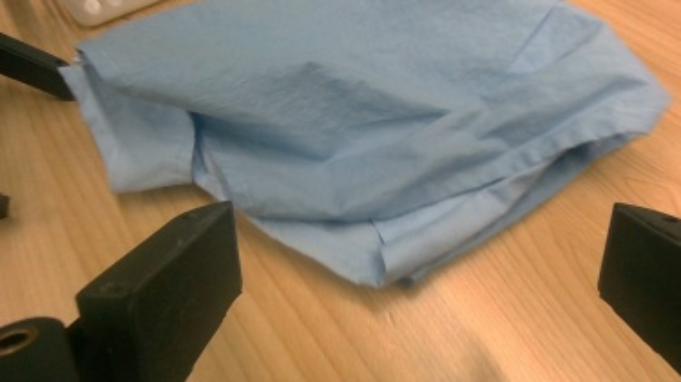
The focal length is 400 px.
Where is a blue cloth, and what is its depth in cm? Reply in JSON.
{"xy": [384, 109], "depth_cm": 18.5}
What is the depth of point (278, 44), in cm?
20.2
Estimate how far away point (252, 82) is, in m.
0.166
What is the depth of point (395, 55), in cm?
20.7
